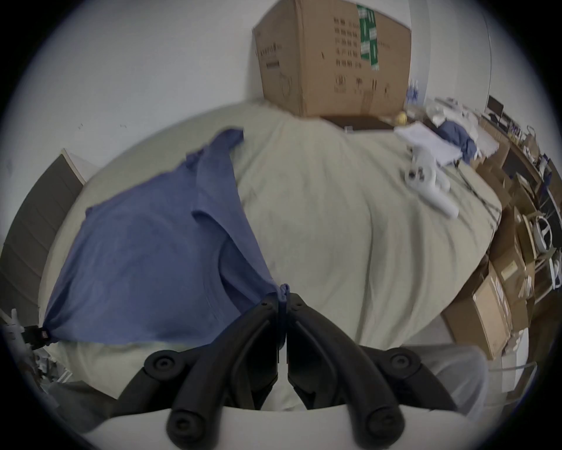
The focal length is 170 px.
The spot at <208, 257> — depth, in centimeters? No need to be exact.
19
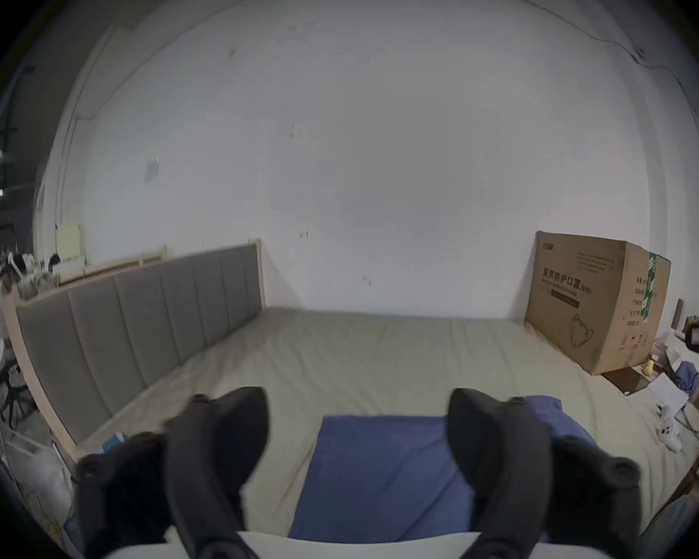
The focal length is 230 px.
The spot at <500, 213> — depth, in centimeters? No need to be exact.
96
